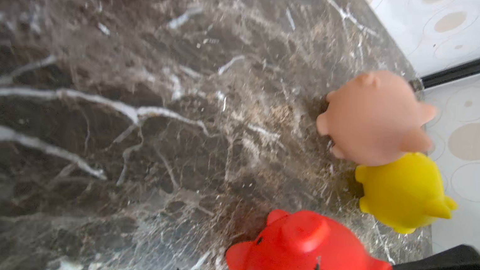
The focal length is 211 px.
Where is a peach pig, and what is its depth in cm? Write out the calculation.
Location: (374, 117)
Opposite edges: (363, 72), (388, 162)
Span in pixels = √((388 − 363)² + (162 − 72)²) = 93 px
Actual span ≈ 11.0 cm
Distance = focal length × actual span ÷ span in pixels = 211 × 11.0 ÷ 93 = 25.0 cm
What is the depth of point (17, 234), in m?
0.116
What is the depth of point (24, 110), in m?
0.122
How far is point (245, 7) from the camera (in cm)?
23.4
